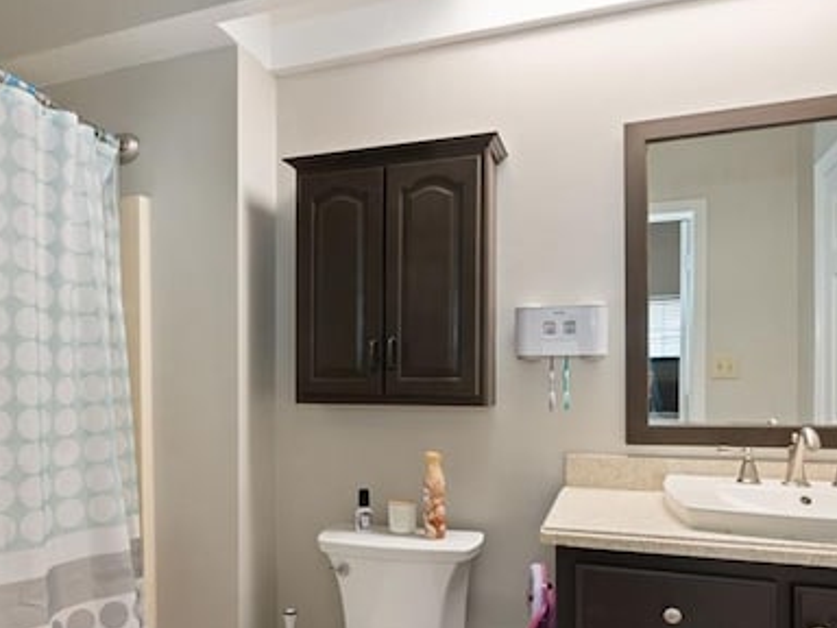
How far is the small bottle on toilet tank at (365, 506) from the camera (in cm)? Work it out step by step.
Endpoints: (363, 487), (363, 530)
True size ≈ 13.6 cm
Apparent size = 530 - 487 = 43 px
Focal length ≈ 640 px
Distance from the camera = focal length × true size / apparent size = 640 × 13.6 / 43 = 202.4 cm
